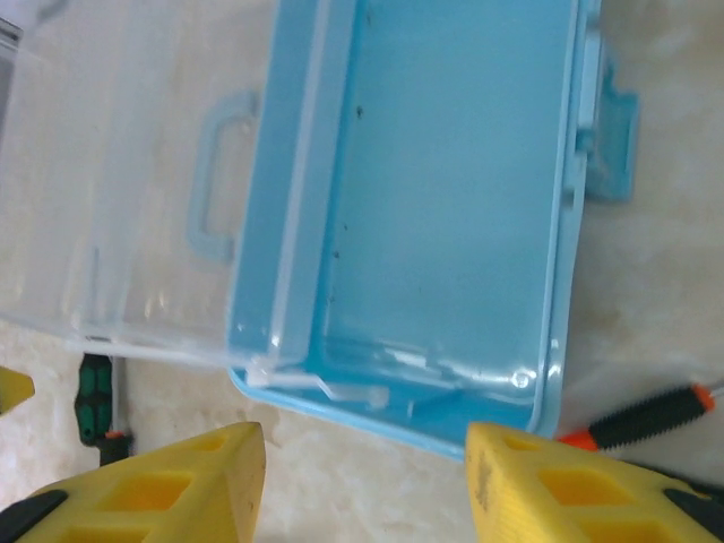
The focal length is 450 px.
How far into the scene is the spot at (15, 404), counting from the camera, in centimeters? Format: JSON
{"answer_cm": 30.9}
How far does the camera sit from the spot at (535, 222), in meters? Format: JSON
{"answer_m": 0.221}
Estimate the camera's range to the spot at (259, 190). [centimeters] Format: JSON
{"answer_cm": 22.8}
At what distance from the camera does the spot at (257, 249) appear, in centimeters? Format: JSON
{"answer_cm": 22.9}
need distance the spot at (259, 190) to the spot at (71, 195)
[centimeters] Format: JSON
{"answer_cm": 36.2}
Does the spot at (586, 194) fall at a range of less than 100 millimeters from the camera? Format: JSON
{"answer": false}
